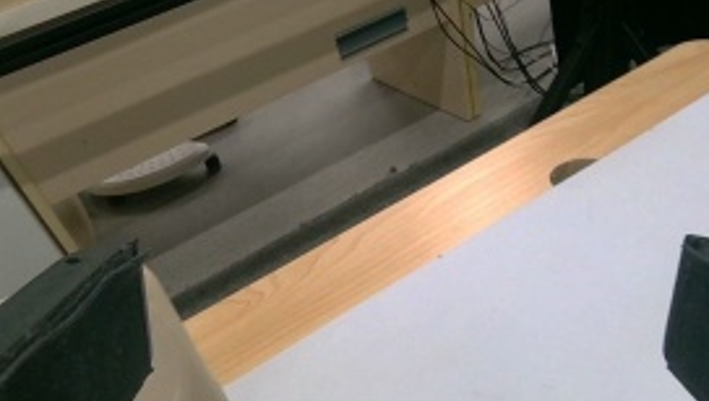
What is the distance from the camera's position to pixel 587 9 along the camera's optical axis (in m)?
1.406

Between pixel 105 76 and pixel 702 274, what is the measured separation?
1.308 metres

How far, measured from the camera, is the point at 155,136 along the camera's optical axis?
4.366 feet

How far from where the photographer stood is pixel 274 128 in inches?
82.11

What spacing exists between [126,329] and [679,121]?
45.3 cm

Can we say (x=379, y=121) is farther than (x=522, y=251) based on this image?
Yes

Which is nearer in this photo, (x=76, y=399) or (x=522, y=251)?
(x=76, y=399)

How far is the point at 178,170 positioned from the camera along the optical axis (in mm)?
1802

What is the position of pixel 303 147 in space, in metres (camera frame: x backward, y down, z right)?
(-1.920, -0.179, -0.173)

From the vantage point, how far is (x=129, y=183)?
5.811ft

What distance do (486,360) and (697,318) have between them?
8.97 inches

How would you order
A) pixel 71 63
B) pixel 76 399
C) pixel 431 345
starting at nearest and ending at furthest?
pixel 76 399, pixel 431 345, pixel 71 63

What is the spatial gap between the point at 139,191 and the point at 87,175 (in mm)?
639

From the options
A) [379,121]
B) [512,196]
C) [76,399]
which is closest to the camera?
[76,399]

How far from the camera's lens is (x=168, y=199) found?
1.853 m

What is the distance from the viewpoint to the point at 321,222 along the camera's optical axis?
1565 millimetres

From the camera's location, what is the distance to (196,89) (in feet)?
4.384

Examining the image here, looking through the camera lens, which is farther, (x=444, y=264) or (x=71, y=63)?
(x=71, y=63)

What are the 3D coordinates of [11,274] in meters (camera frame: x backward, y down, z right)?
(-1.232, 0.165, -0.763)

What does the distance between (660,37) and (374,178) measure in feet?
2.735

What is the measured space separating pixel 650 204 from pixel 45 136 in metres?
1.201

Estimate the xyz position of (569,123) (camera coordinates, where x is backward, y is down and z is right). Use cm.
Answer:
(-50.3, -6.7, 18.9)

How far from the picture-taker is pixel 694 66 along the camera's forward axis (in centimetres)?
53.2
